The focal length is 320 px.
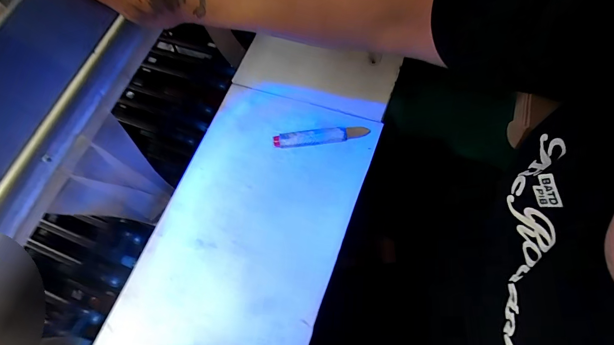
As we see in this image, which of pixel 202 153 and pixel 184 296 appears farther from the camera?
pixel 202 153

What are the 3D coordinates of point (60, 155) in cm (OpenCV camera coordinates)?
(-27.1, -1.8, 35.4)

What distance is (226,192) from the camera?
53.7cm

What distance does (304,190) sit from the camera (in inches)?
21.31

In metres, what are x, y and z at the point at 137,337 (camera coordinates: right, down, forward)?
(-0.253, 0.246, 0.479)

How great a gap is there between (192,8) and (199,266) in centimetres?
36.2

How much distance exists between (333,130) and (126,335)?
45.3 cm

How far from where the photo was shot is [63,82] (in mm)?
341

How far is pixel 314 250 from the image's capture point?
1.653ft

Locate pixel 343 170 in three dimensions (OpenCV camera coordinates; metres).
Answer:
(0.063, -0.003, 0.548)

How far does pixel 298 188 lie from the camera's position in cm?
54.2

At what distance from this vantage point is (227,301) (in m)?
0.483

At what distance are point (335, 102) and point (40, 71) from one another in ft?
1.347

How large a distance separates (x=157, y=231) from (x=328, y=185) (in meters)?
0.290

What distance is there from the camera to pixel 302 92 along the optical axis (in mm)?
590

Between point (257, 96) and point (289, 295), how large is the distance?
1.165 ft

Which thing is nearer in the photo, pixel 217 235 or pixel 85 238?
pixel 217 235

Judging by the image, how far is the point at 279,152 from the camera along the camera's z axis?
556mm

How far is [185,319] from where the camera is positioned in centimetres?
48.1

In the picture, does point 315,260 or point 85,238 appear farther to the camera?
point 85,238

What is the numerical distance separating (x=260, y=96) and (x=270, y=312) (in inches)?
14.64
